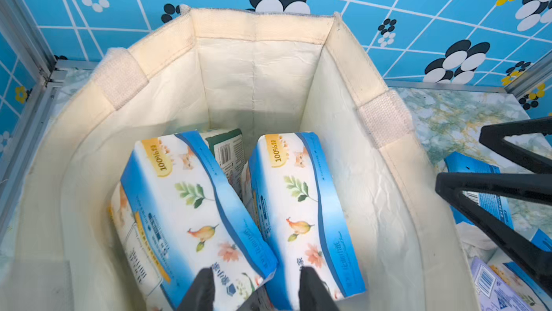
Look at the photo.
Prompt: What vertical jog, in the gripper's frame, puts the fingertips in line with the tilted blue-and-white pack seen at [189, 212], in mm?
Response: 49 millimeters down

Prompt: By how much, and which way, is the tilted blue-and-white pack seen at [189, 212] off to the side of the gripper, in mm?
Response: 46 millimeters left

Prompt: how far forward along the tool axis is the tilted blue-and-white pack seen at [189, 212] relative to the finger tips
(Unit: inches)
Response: 3.4 inches

